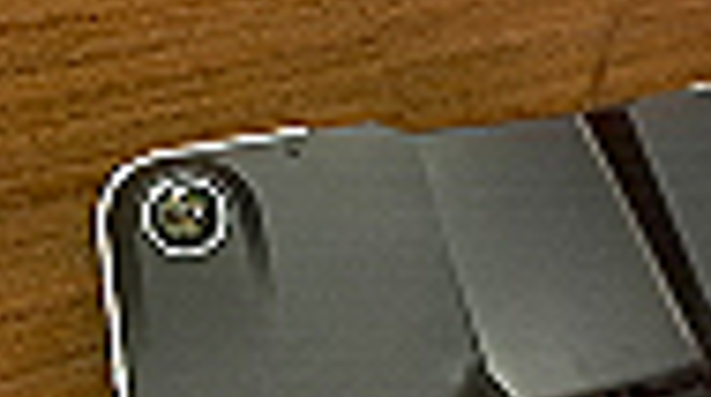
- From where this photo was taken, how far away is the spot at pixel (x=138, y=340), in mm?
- Approximately 424 millimeters.
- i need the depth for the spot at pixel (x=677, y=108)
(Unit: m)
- Around 0.580 meters.
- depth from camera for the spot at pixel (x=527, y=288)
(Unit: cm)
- Estimated at 50.4 centimeters.
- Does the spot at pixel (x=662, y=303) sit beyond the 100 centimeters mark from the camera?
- no
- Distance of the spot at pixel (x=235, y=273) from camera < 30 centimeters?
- no
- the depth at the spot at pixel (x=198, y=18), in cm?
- Depth: 65.0 centimeters.
